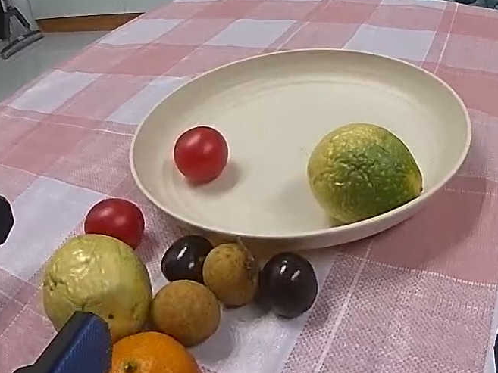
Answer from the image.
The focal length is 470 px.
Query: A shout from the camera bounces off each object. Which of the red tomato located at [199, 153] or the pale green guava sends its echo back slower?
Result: the red tomato
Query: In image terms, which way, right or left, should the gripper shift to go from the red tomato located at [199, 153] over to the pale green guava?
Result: left
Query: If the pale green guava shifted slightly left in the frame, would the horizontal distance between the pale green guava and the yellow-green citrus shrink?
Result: no
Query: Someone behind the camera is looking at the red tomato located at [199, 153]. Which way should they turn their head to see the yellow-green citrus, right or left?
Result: right
